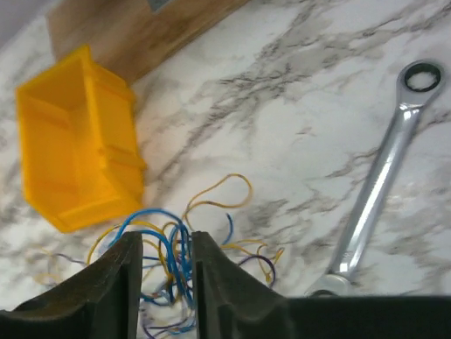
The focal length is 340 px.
Q: Measuring sideways from the yellow bin at pixel (82, 163), which edge of the frame, left or right, could a ruler reach in the shortest distance?
A: Left
Q: Judging by the camera image, is 'the gripper is not to the left of the small silver wrench at pixel (334, 283)' true or false?
A: False
